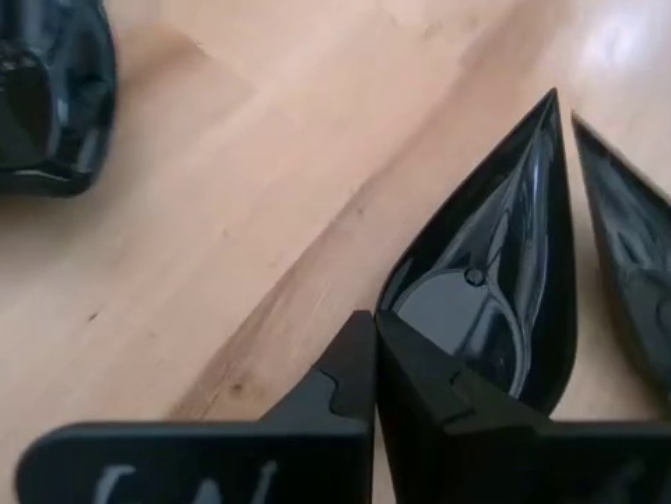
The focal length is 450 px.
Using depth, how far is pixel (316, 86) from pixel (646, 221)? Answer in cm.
11.3 centimetres.
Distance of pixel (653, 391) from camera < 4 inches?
No.
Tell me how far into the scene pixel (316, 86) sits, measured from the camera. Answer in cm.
15.9 centimetres.
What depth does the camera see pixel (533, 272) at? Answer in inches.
4.8 inches.
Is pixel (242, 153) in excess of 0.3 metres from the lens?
No.
